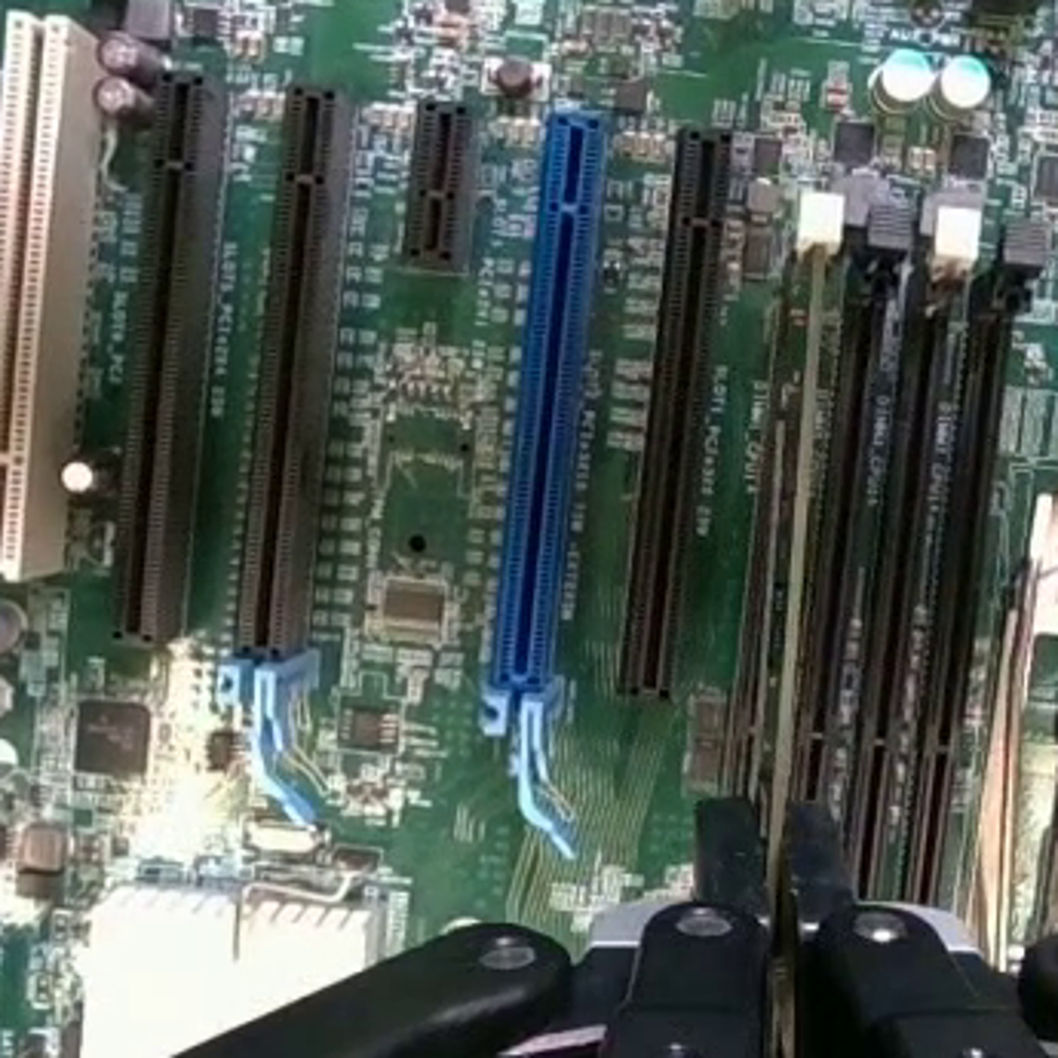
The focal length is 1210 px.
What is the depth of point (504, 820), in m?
0.199
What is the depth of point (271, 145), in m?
0.193
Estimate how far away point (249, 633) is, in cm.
18.5
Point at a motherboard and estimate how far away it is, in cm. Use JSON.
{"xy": [556, 357], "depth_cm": 18.6}
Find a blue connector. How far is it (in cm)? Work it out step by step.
Pixel: (522, 688)
Endpoints: (525, 818), (559, 113)
Size in the image = sqrt((559 - 525)^2 + (818 - 113)^2) = 706 px
Real size ≈ 10.6 cm
Distance from the camera = focal length * real size / size in the image = 1210 * 10.6 / 706 = 18.2 cm
